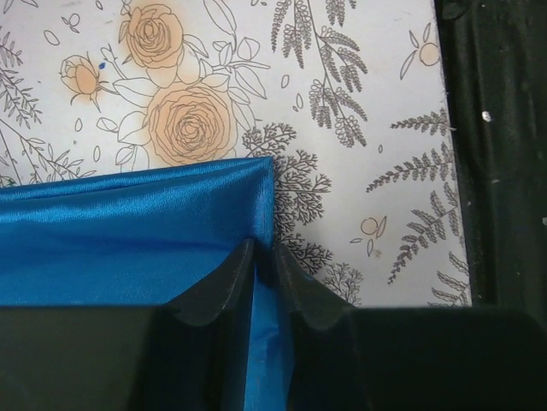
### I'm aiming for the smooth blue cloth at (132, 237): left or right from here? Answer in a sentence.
With respect to the fingers, the smooth blue cloth at (132, 237) is located on the left.

